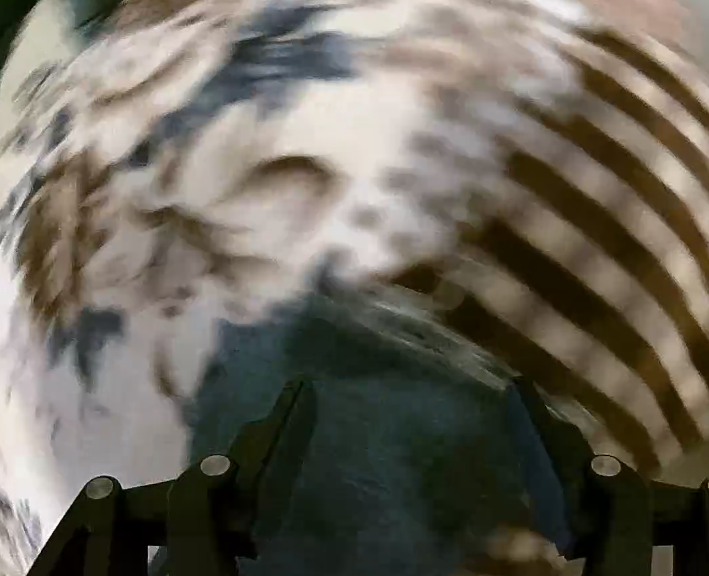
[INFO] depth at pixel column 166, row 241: 24 centimeters.
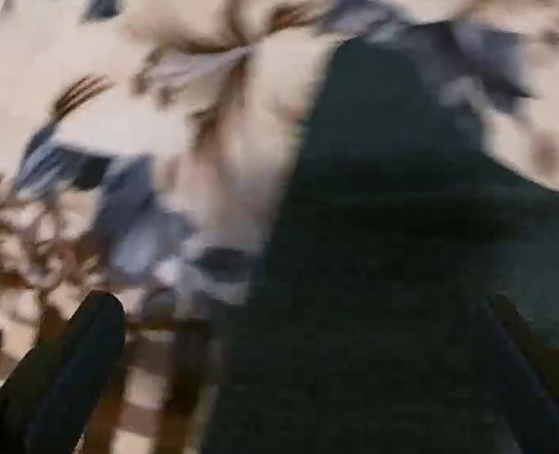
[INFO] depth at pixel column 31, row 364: 8 centimeters.
